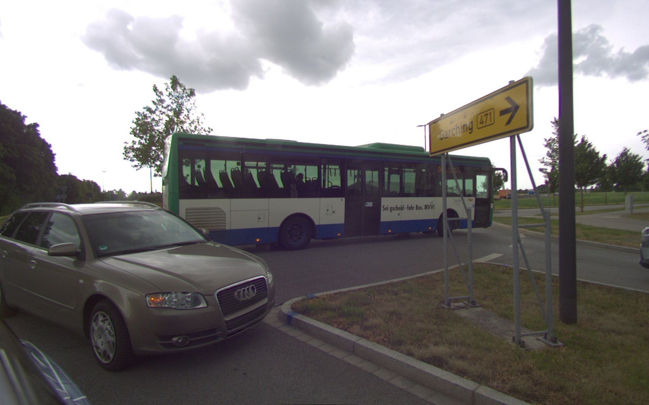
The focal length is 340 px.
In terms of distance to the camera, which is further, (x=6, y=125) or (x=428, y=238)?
(x=6, y=125)

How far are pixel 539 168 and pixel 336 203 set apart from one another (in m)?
12.6

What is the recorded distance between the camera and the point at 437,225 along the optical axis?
11.7 meters

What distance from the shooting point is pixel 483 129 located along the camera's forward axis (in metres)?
3.48

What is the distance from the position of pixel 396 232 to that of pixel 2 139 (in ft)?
165

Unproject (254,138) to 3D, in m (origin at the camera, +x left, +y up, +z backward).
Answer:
(1.84, 1.73, -9.48)

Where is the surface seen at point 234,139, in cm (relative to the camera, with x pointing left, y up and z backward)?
(212, 149, -837)

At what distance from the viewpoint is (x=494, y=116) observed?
3333mm

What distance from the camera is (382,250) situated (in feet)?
30.0

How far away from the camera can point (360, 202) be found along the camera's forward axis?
1014cm

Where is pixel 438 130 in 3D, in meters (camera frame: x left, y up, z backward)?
(-1.53, 0.89, -4.36)

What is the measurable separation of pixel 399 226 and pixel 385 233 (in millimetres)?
572

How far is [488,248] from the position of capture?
9.33 m

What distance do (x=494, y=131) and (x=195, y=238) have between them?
3.75 metres

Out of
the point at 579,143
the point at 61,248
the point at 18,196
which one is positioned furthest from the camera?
the point at 18,196

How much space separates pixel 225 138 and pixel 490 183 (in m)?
9.98

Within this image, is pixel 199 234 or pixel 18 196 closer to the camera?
pixel 199 234

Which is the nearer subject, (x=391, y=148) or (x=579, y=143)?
(x=579, y=143)

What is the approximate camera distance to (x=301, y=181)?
923cm

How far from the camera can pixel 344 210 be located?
970cm

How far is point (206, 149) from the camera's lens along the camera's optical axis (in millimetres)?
8018

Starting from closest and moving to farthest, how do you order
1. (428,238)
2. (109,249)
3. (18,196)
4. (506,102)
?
(506,102)
(109,249)
(428,238)
(18,196)

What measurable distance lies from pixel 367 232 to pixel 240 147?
4.48 m
